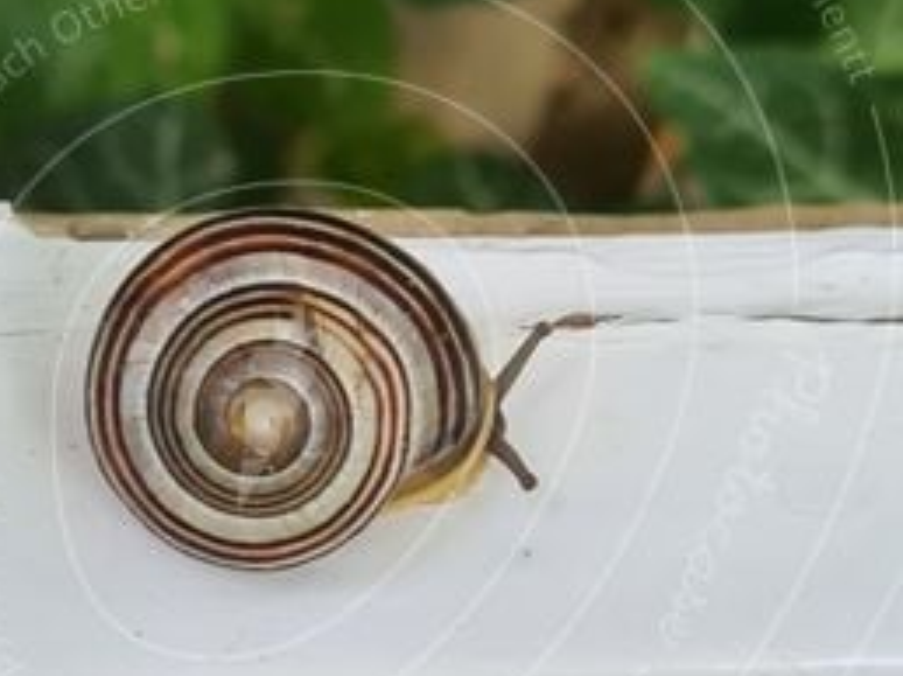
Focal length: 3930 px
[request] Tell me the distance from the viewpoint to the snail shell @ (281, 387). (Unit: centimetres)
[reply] It's about 23.1 centimetres away.
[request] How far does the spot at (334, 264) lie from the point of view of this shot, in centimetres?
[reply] I'd estimate 23.4 centimetres.
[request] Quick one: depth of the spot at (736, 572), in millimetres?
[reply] Maybe 231 millimetres.
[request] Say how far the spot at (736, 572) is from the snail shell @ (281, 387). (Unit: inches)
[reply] 1.1 inches
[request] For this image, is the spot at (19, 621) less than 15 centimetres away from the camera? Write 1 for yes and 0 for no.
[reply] 0
